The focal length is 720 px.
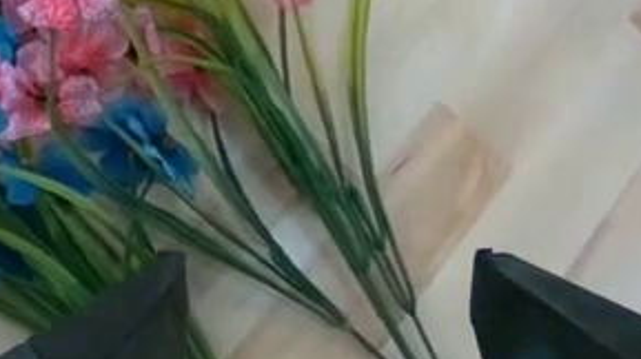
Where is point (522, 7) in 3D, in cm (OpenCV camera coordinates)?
(8.7, -7.5, 31.5)

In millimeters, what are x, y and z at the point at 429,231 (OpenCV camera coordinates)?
(42, 20, 290)

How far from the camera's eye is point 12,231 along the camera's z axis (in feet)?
0.72

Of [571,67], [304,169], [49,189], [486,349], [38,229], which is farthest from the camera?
[571,67]

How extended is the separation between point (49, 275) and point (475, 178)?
0.556 ft

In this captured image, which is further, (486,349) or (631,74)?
(631,74)

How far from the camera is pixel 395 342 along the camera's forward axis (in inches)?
11.03

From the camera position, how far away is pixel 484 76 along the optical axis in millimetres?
306

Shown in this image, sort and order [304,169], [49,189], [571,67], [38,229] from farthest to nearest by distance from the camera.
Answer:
[571,67] > [304,169] > [38,229] > [49,189]

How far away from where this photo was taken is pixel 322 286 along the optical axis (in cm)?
27.5

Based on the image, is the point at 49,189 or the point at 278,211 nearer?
the point at 49,189

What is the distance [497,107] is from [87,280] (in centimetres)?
17.9

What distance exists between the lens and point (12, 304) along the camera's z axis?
0.23 meters

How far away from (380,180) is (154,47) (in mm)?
103

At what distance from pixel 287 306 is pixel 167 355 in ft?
0.59

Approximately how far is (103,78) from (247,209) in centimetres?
6.9

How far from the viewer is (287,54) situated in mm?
282

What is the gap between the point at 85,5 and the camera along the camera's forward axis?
0.21m

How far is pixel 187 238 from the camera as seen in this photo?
0.26 meters

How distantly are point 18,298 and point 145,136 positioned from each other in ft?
0.22

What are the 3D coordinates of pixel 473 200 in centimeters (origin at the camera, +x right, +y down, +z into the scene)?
(6.1, 0.8, 29.7)

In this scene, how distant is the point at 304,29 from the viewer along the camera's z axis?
0.29 m

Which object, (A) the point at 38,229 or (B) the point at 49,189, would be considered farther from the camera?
(A) the point at 38,229
